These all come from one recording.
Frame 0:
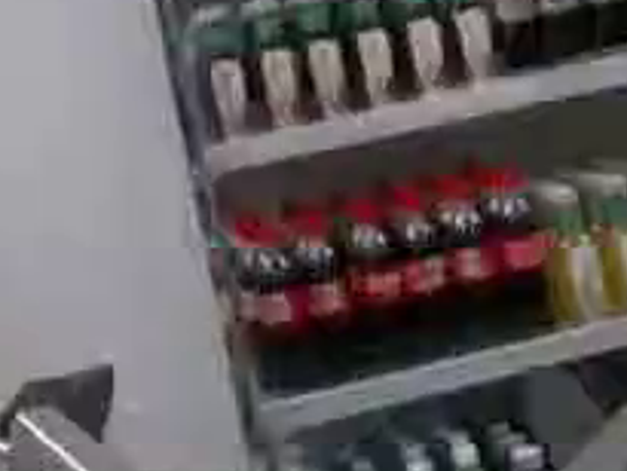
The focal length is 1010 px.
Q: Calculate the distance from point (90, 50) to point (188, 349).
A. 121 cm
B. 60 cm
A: B
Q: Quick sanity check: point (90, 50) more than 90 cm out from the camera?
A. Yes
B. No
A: A
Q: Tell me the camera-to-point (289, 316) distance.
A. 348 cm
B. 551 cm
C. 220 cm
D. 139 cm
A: D
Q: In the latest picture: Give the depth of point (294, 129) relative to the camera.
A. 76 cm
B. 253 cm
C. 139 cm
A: C
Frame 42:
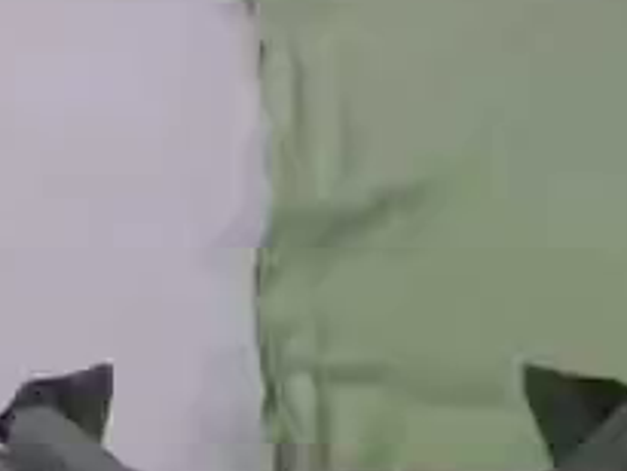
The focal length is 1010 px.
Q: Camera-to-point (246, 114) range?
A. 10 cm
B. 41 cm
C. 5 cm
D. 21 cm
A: B
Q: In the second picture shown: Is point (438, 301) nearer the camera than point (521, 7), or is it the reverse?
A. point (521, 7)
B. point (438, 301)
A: B
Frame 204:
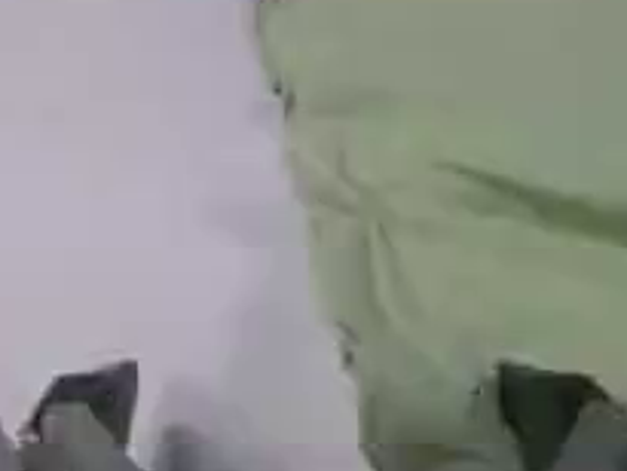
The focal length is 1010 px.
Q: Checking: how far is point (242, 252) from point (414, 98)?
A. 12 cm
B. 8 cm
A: A
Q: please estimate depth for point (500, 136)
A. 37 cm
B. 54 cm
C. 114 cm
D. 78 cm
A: A
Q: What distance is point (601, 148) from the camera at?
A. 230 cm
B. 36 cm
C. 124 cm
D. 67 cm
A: B
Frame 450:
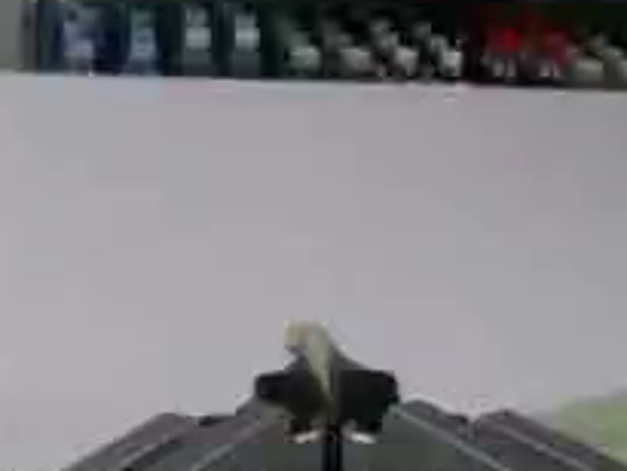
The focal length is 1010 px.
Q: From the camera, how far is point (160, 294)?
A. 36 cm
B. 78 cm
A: A
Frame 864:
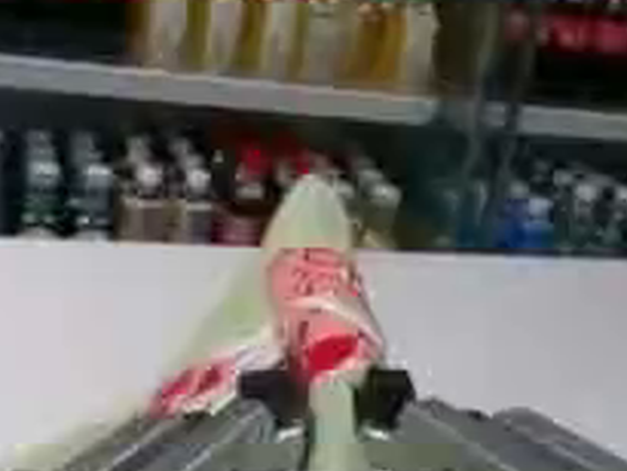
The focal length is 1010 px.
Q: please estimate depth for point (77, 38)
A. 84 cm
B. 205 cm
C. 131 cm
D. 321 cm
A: C
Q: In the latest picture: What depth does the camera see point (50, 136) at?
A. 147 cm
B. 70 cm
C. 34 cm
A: A
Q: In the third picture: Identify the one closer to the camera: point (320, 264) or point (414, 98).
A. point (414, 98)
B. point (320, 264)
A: B
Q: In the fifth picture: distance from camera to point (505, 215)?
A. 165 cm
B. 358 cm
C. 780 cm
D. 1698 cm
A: A
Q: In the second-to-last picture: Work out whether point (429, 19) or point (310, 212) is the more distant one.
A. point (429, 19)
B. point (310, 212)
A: A
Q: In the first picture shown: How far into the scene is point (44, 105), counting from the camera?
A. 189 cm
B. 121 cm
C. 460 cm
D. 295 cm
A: A
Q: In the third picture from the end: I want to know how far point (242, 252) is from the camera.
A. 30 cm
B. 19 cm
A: A
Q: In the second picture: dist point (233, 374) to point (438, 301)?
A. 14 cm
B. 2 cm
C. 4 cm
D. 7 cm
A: D
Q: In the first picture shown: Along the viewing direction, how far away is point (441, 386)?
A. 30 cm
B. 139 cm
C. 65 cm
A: B
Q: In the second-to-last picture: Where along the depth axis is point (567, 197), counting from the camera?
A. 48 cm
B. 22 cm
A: A
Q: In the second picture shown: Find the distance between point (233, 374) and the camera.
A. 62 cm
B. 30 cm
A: B
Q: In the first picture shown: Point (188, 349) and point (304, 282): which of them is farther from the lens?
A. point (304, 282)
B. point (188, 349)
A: B
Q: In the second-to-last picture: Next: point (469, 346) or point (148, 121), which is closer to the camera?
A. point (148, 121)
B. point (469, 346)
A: B
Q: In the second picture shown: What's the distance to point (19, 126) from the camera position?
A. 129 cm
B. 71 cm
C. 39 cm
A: C
